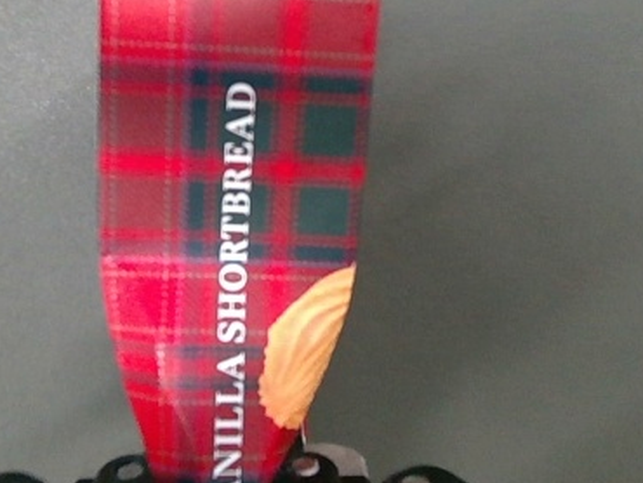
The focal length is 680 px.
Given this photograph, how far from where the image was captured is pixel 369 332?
247mm

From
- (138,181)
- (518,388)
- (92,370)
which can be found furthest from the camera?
(518,388)

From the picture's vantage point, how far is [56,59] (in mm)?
206

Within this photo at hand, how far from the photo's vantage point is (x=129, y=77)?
100mm

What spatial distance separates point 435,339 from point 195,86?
0.173 m

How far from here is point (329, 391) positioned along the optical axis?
25.1 centimetres

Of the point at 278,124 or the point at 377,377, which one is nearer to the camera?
the point at 278,124

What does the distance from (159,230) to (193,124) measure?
1.8 centimetres

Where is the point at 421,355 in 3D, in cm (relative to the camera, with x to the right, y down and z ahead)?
(3.6, 4.1, 25.3)

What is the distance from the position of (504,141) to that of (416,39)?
48 millimetres

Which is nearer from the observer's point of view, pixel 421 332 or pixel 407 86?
pixel 407 86

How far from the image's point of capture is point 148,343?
110 mm

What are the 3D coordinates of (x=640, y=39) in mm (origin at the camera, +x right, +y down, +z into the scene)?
(111, -71, 236)

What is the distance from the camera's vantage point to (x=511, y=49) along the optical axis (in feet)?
0.754

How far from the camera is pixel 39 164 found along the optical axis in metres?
0.213

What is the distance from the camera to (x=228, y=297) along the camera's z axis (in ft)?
0.362

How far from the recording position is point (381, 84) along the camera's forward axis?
8.86 inches

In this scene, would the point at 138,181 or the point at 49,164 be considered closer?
the point at 138,181

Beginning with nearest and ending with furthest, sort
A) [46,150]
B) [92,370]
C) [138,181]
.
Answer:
[138,181], [46,150], [92,370]

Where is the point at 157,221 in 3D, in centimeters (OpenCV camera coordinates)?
(-2.6, -0.3, 10.6)

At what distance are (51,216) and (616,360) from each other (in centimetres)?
21.4

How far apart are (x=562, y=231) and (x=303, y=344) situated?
6.45 inches
